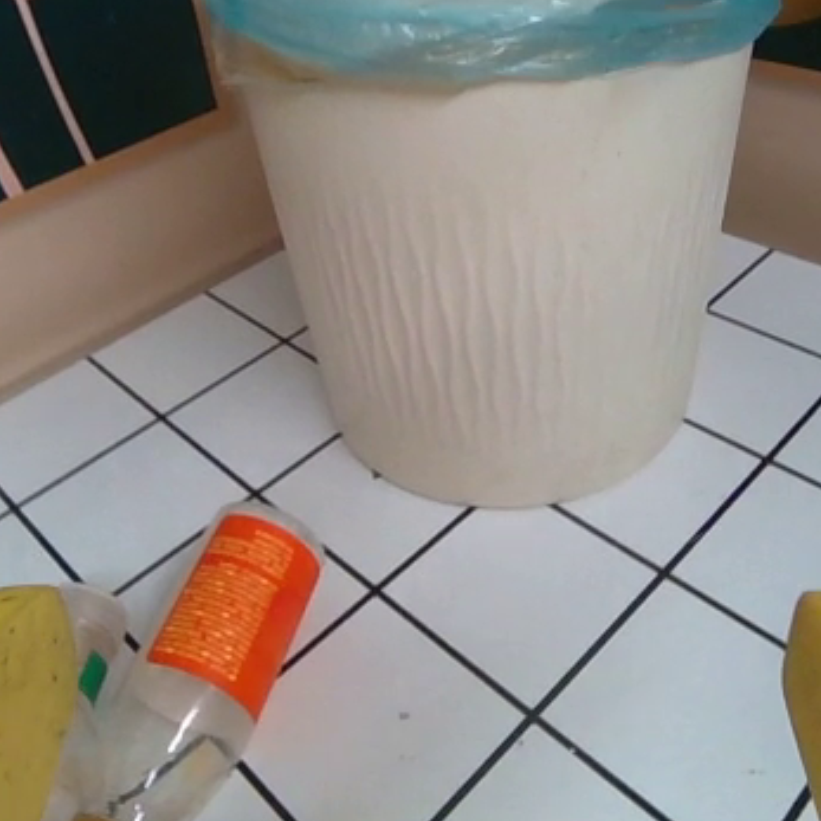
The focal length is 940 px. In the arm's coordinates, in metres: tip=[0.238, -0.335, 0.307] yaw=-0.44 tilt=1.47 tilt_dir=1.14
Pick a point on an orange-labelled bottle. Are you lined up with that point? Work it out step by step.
Orange-labelled bottle: at (225, 621)
Spot straight below the gripper: below the image
Gap right in the image: about -0.102 m
Gap up in the image: about 0.193 m
Image right, in the arm's axes = (cos(yaw), sin(yaw)) = (cos(-0.44), sin(-0.44)) = (0.905, -0.426)
Image up, in the arm's axes = (-sin(yaw), cos(yaw)) = (0.426, 0.905)
Move = gap right * image right + gap up * image up = -0.102 * (0.905, -0.426) + 0.193 * (0.426, 0.905) = (-0.010, 0.218) m
Goal = tip + move = (0.238, -0.335) + (-0.010, 0.218) = (0.228, -0.117) m
Distance to move = sqrt((-0.010)^2 + 0.218^2) = 0.218 m
Lined up (within 0.02 m)? 0.218 >= 0.02, so no
